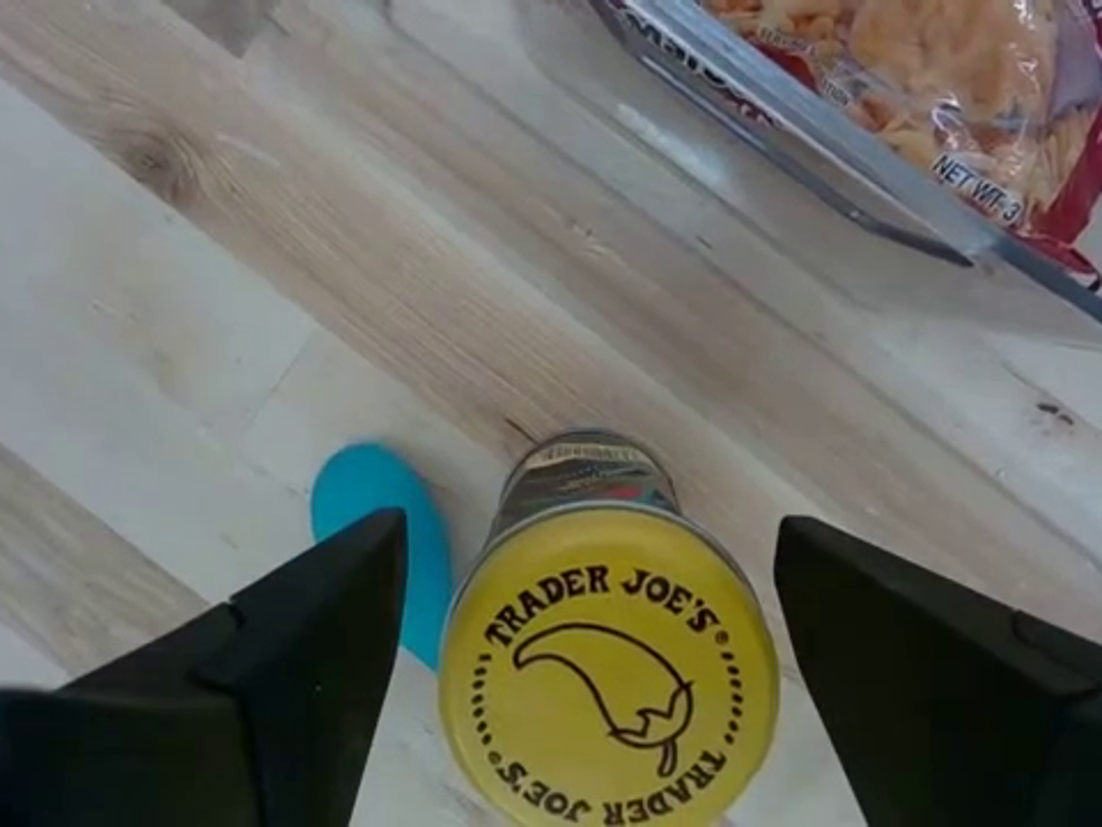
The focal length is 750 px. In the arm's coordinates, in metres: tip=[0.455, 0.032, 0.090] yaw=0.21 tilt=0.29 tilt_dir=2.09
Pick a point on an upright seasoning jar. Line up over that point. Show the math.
Upright seasoning jar: pixel (609, 651)
Spot straight below the gripper: (599, 545)
Error right in the image ≈ 0.001 m
Error up in the image ≈ -0.009 m
Image right, in the arm's axes = (cos(yaw), sin(yaw)) = (cos(0.21), sin(0.21)) = (0.978, 0.208)
Image up, in the arm's axes = (-sin(yaw), cos(yaw)) = (-0.208, 0.978)
Move = error right · image right + error up · image up = 0.001 · (0.978, 0.208) + (-0.009) · (-0.208, 0.978) = (0.003, -0.009) m
Goal = tip + move = (0.455, 0.032) + (0.003, -0.009) = (0.458, 0.023) m
Length of the move = √(0.003² + (-0.009)²) = 0.009 m
Lined up to begin with (within 0.02 m)? 0.009 < 0.02, so yes
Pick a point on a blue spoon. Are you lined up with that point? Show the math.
Blue spoon: pixel (366, 485)
Spot straight below the gripper: (599, 545)
Error right in the image ≈ -0.063 m
Error up in the image ≈ -0.010 m (measured in the arm's xy plane; from this camera angle, the point appears above the landing spot)
Image right, in the arm's axes = (cos(yaw), sin(yaw)) = (cos(0.21), sin(0.21)) = (0.978, 0.208)
Image up, in the arm's axes = (-sin(yaw), cos(yaw)) = (-0.208, 0.978)
Move = error right · image right + error up · image up = -0.063 · (0.978, 0.208) + (-0.010) · (-0.208, 0.978) = (-0.060, -0.023) m
Goal = tip + move = (0.455, 0.032) + (-0.060, -0.023) = (0.395, 0.009) m
Length of the move = √((-0.060)² + (-0.023)²) = 0.064 m
Lined up (within 0.02 m)? 0.064 ≥ 0.02, so no
